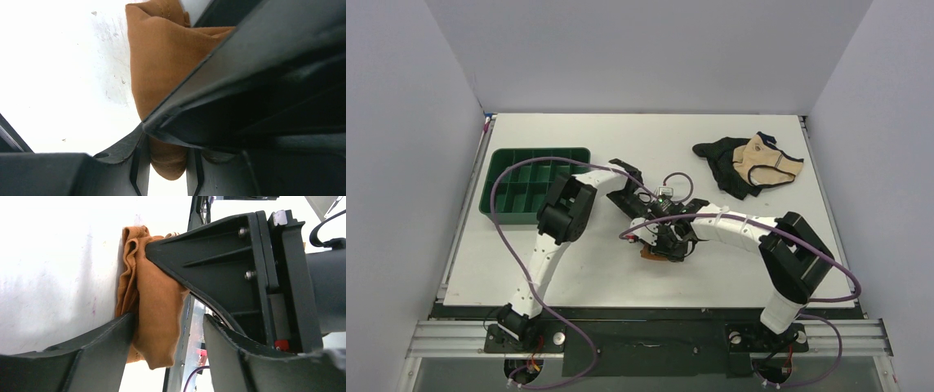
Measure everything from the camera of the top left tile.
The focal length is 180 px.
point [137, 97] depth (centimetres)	10
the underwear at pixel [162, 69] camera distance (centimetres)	8
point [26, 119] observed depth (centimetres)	15
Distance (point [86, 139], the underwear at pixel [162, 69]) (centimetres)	13
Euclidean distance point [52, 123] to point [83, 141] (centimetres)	3
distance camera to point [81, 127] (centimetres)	16
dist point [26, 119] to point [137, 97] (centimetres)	12
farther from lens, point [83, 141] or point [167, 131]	point [83, 141]
